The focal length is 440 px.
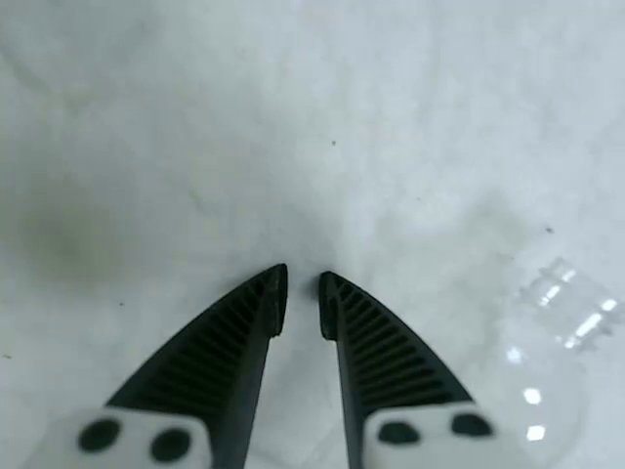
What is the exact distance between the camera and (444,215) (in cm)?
12.5

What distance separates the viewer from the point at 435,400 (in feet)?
0.273

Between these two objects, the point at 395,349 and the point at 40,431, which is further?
the point at 40,431

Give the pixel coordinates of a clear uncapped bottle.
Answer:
(552,342)

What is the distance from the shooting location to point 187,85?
4.45 inches

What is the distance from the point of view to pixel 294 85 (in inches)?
4.47

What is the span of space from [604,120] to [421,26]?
5.5 centimetres

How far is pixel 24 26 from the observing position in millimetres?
108

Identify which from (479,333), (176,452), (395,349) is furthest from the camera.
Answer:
(479,333)

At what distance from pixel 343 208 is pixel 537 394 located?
0.301 feet

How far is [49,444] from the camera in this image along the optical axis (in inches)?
2.72

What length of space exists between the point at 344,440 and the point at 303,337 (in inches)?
1.71

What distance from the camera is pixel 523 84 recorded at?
114 mm

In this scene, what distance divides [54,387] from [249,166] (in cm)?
9.8

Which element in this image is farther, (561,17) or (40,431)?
(40,431)

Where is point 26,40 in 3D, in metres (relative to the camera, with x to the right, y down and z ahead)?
(-0.069, -0.046, 0.109)

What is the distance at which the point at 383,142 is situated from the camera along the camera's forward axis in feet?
0.388

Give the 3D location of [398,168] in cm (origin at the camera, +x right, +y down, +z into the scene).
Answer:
(2.5, -1.6, 12.1)
